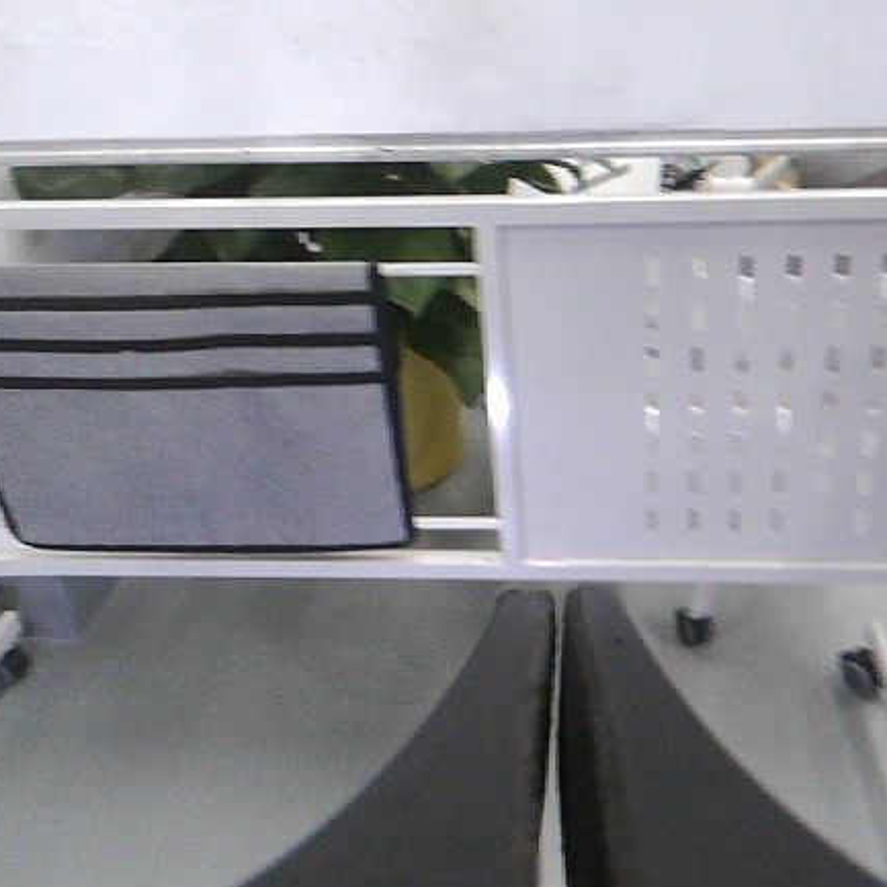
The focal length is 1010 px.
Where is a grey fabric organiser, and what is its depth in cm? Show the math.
Pixel: (154, 406)
Endpoints: (164, 264), (167, 549)
Span in pixels = sqrt((167 - 164)^2 + (549 - 264)^2) = 285 px
Real span: about 26.7 cm
Distance = focal length * real span / span in pixels = 1010 * 26.7 / 285 = 94.6 cm
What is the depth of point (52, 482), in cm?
99.9
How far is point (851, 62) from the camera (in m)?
0.780
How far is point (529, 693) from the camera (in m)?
0.089
